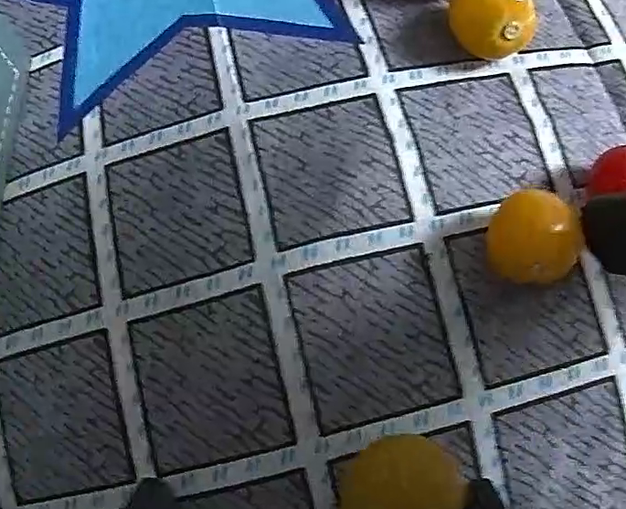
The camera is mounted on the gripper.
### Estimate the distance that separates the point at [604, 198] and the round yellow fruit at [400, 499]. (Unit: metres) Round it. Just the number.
0.08

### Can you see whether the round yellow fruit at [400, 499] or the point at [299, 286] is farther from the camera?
point at [299, 286]

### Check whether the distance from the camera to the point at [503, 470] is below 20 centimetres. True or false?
True

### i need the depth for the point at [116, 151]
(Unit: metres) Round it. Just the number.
0.14

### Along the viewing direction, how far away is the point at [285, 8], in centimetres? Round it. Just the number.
16

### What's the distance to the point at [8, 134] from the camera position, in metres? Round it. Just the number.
0.14

